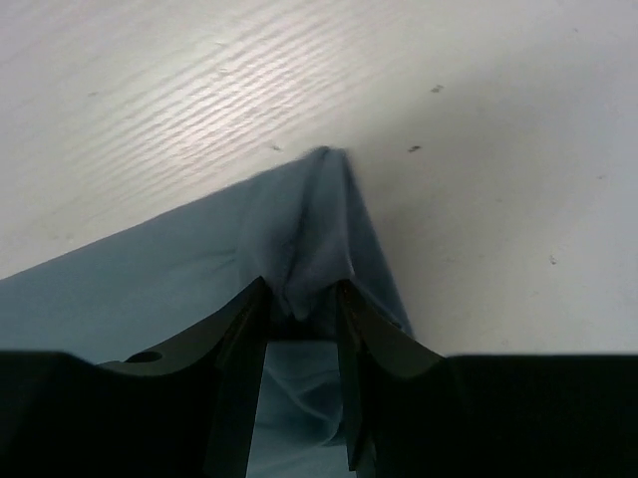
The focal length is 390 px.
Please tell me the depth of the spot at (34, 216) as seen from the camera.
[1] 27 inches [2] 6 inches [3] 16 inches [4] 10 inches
2

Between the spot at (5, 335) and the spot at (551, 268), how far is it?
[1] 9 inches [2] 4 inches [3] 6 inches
1

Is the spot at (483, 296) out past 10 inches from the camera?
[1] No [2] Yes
1

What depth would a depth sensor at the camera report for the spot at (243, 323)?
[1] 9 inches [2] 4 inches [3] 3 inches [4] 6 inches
2

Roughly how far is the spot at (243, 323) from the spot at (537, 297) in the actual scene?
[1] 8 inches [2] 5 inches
2

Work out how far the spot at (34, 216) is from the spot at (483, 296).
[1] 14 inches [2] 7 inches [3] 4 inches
2

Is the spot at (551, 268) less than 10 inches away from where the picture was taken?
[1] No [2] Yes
2

